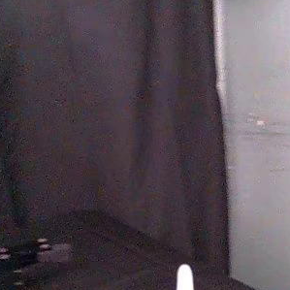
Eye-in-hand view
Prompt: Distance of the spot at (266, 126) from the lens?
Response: Seen from the camera, the spot at (266, 126) lies at a depth of 822mm.

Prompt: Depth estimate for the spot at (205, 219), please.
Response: By my estimate, the spot at (205, 219) is 921mm from the camera.

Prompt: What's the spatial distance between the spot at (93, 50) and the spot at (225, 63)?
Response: Taking depth into account, the spot at (93, 50) and the spot at (225, 63) are 299mm apart.

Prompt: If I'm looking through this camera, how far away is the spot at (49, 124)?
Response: The spot at (49, 124) has a depth from the camera of 836mm.

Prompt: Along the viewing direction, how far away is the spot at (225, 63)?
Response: The camera sees the spot at (225, 63) at a depth of 885mm.

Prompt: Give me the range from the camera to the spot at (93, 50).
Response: The spot at (93, 50) lies at roughly 832mm from the camera.

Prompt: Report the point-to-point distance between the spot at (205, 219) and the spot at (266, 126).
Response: Measured in 3D, the distance from the spot at (205, 219) to the spot at (266, 126) is 270mm.

